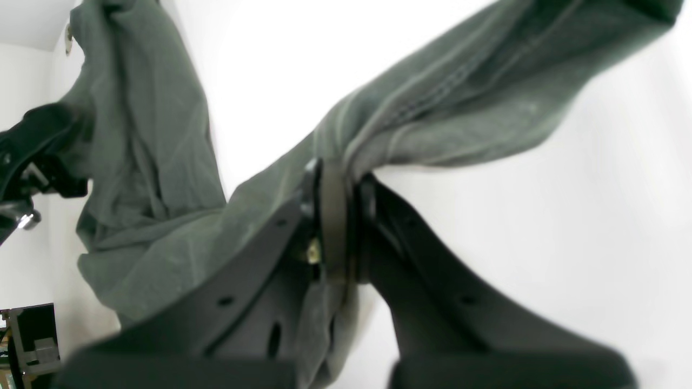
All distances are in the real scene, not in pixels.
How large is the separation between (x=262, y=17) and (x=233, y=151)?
10.3 cm

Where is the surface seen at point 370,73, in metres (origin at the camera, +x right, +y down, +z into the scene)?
(0.013, -0.067, 0.164)

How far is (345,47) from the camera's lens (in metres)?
0.174

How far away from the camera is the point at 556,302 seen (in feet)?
0.383

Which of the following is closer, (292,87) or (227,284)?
(227,284)

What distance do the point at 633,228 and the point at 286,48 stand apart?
0.208 m

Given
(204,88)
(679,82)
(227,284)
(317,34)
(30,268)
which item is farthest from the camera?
(30,268)

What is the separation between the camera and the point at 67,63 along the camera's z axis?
57.2 centimetres

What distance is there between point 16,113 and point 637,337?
101.7 cm

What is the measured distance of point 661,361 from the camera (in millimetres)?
99

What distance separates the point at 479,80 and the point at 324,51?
4.03 inches

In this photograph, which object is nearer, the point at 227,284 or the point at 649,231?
the point at 227,284

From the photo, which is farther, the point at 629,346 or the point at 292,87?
the point at 292,87

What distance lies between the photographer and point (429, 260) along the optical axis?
70 mm

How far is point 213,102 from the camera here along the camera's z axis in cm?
25.8

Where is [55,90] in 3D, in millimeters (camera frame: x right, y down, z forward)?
(-641, -230, 642)

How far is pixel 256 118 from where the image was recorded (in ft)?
0.734

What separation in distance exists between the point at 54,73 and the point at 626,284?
38.47 inches

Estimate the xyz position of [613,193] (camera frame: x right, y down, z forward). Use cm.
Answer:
(9.7, -0.1, 10.6)

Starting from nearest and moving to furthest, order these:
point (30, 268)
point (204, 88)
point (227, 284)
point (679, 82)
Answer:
1. point (227, 284)
2. point (679, 82)
3. point (204, 88)
4. point (30, 268)

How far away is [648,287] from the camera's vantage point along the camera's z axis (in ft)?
0.330

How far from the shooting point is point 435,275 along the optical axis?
0.214 feet
